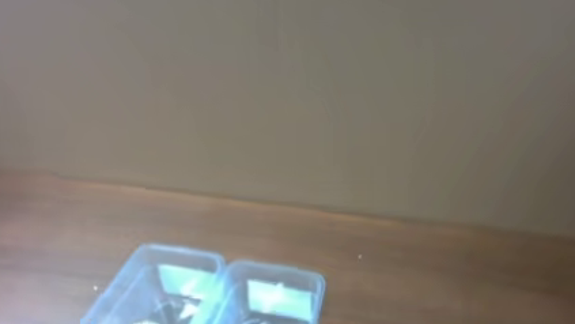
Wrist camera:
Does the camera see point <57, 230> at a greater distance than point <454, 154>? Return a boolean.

True

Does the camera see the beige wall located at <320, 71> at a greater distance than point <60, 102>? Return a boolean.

False

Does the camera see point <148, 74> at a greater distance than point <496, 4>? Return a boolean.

True

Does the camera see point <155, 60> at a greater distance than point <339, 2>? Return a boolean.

True

